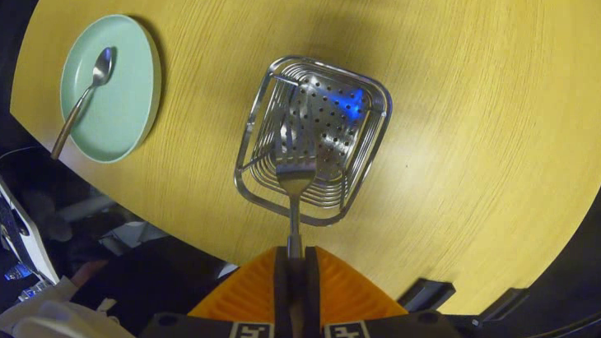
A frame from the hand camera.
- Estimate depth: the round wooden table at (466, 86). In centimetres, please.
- That's 20.4cm.
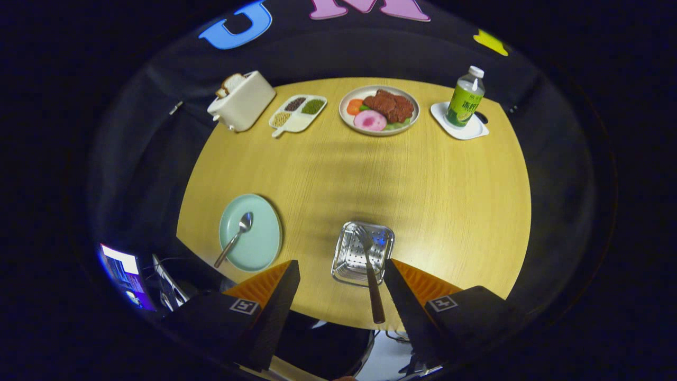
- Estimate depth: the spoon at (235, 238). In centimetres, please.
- That's 35.4cm.
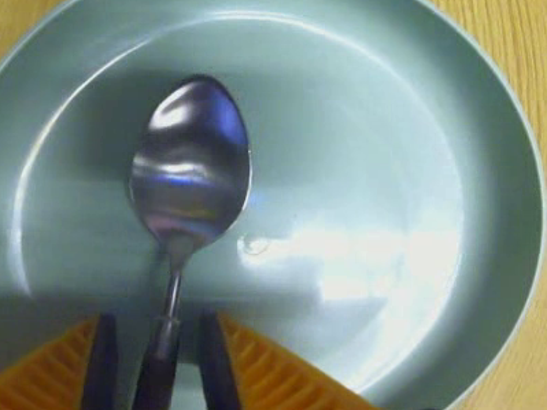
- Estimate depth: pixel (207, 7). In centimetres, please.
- That's 13.6cm.
